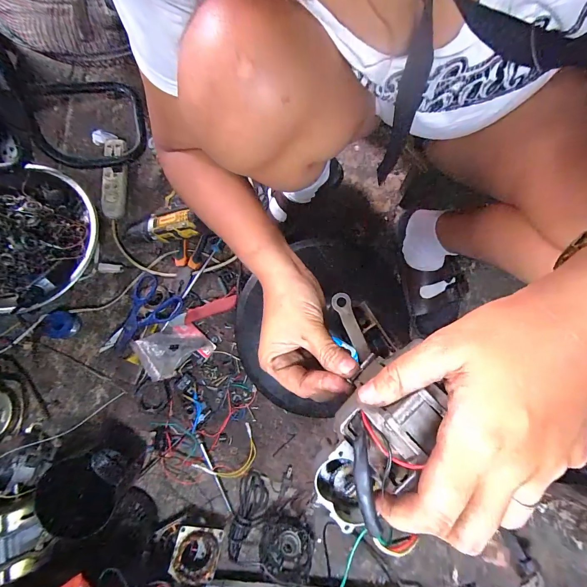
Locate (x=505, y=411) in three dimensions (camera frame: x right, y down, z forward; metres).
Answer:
(0.098, 0.055, 0.146)

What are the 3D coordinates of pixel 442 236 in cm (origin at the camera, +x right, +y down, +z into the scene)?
(23.5, -9.0, 50.0)

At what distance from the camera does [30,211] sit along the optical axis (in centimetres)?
58.7

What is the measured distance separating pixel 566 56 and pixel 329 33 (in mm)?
241

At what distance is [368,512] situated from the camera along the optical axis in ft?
0.561

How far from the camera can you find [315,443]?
1.898 ft

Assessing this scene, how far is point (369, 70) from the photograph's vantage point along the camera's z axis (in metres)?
0.239

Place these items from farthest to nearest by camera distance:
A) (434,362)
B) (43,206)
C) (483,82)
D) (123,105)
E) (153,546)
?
(123,105) → (43,206) → (153,546) → (483,82) → (434,362)

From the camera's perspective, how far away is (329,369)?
0.795ft

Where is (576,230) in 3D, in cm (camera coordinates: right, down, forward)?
(24.1, -5.4, 27.0)

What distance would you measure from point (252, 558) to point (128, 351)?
44.2cm

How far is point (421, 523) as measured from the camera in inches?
5.82

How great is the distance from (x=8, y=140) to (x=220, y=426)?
76.7 centimetres

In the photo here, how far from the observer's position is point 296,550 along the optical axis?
52.1cm

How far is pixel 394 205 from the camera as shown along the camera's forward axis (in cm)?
68.5

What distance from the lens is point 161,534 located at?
554mm

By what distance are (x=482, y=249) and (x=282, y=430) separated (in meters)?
0.451

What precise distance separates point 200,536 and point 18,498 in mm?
314

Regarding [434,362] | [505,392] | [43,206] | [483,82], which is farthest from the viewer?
[43,206]

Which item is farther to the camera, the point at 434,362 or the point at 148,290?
the point at 148,290

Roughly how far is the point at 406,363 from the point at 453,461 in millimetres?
50

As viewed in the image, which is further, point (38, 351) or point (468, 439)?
point (38, 351)

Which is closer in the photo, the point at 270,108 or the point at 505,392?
the point at 505,392
